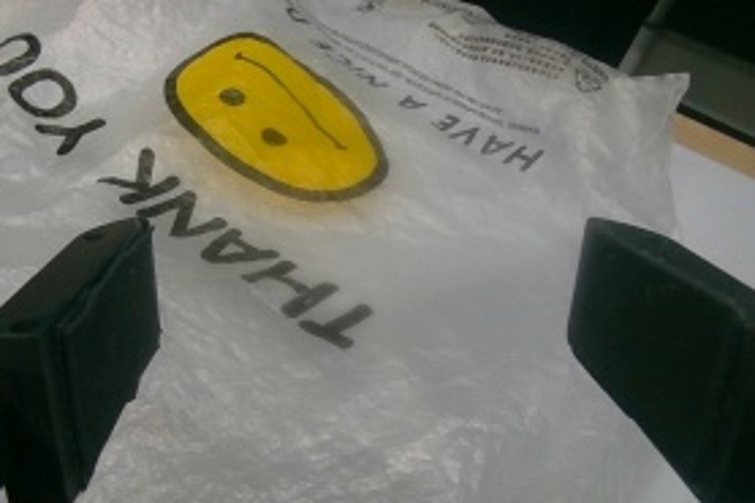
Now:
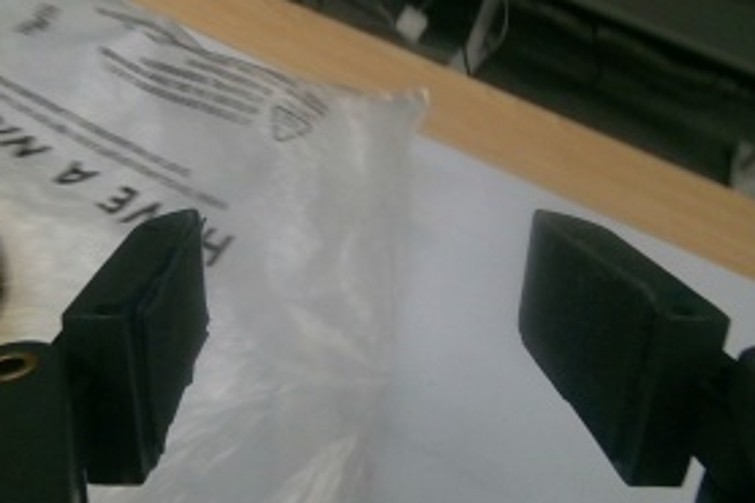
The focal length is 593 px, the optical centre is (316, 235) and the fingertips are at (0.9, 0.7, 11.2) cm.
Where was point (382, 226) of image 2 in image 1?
[654, 159]
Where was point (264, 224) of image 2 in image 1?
[572, 143]
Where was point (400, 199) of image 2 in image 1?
[660, 152]
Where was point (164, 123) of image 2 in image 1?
[478, 77]
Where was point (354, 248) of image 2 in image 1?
[636, 167]
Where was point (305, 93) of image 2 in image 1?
[594, 65]
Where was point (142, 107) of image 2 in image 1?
[459, 66]
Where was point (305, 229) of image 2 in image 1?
[603, 149]
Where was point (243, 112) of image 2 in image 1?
[551, 70]
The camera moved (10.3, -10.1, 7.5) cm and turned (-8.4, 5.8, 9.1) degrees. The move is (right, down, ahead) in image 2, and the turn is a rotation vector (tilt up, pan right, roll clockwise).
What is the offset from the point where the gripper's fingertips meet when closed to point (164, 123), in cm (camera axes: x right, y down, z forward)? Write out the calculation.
Same point in image 1: (478, 77)
Lens distortion: small
Without the rotation = (478, 77) rotated by (8.4, -5.8, -9.1) degrees = (387, -36)
Disparity in x = 387 - 164 = 223 px
Pixels from centre = 387 - 316 = 71 px
Depth = (focal length × move right - pixels from centre × move ahead) / disparity = (593 × 10.3 - 71 × 7.5) / 223 = (6107.9 - 532.5) / 223 = 5575.4 / 223 = 25.0 cm
Right of the camera = (x - centre x) × depth / focal length = (164 - 316) × 25.0 / 593 = -6.4 cm
Down from the camera = (y - centre y) × depth / focal length = (123 - 235) × 25.0 / 593 = -4.7 cm
Offset = (right, down, depth) - fingertips = (-6.4, -4.7, 25.0) - (0.9, 0.7, 11.2) = (-7.3, -5.4, 13.8) cm
Between the fingers? no
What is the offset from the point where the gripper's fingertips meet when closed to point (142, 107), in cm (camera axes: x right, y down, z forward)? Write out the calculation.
Same point in image 1: (459, 66)
Lens distortion: small
Without the rotation = (459, 66) rotated by (8.4, -5.8, -9.1) degrees = (367, -46)
Disparity in x = 367 - 142 = 225 px
Pixels from centre = 367 - 316 = 51 px
Depth = (focal length × move right - pixels from centre × move ahead) / disparity = (593 × 10.3 - 51 × 7.5) / 225 = (6107.9 - 382.5) / 225 = 5725.4 / 225 = 25.4 cm
Right of the camera = (x - centre x) × depth / focal length = (142 - 316) × 25.4 / 593 = -7.5 cm
Down from the camera = (y - centre y) × depth / focal length = (107 - 235) × 25.4 / 593 = -5.5 cm
Offset = (right, down, depth) - fingertips = (-7.5, -5.5, 25.4) - (0.9, 0.7, 11.2) = (-8.4, -6.2, 14.2) cm
Between the fingers? no
